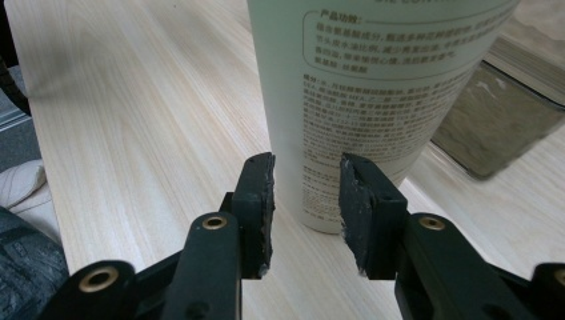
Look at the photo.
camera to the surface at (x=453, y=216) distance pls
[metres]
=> 0.189 metres.
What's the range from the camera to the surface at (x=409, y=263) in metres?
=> 0.069 metres.
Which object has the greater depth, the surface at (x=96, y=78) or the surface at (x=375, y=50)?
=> The surface at (x=96, y=78).
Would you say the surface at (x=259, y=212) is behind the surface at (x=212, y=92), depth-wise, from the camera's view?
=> No.
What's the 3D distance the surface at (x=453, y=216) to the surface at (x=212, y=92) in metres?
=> 0.214 metres.
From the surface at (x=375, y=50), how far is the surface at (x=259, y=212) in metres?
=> 0.054 metres.
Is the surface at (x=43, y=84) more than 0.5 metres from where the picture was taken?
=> No.
